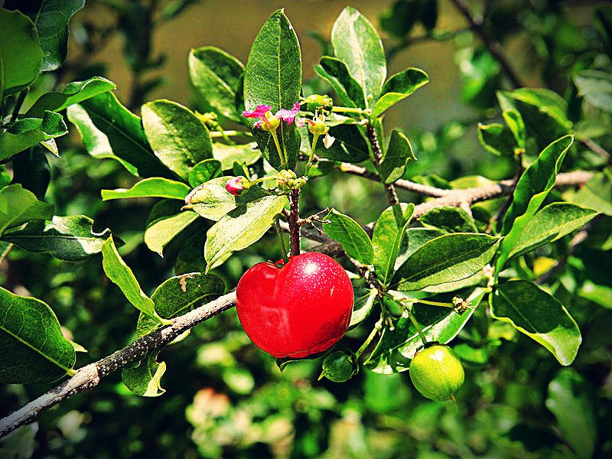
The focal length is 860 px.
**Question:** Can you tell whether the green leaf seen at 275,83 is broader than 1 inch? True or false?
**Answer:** False

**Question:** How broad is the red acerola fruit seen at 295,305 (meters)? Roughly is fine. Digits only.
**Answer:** 0.02

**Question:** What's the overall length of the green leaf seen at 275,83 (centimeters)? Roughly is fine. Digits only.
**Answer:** 3

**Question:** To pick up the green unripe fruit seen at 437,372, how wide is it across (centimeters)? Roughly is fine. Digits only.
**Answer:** 1

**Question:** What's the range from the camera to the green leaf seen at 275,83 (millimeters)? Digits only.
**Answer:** 180

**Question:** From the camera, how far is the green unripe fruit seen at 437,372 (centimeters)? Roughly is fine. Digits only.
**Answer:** 18

